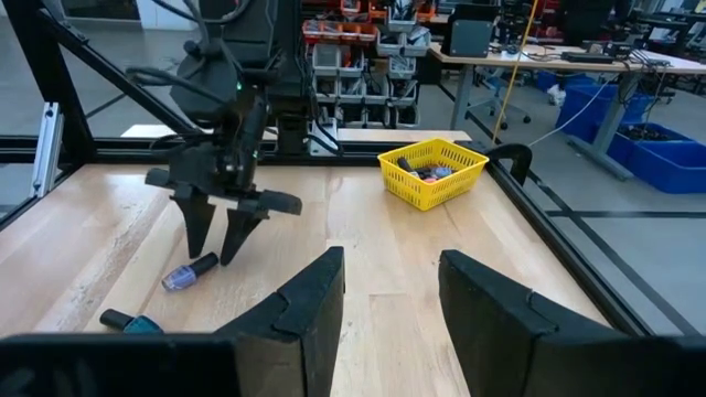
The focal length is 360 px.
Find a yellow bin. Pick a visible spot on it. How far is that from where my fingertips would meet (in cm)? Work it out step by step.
Where the fingertips would meet: at (389, 260), depth ≈ 10.9 cm
Yellow bin: at (439, 152), depth ≈ 64.7 cm
Forward = object depth − fingertip depth = 64.7 − 10.9 = 53.8 cm
Right of the fingertips ≈ 14.4 cm
Down from the fingertips ≈ -10.4 cm
Total distance = √(forward² + right² + down²) = √(53.8² + 14.4² + (-10.4)²) = 56.7 cm
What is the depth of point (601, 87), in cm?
277.9
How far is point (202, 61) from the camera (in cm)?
34.4
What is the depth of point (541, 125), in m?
3.351
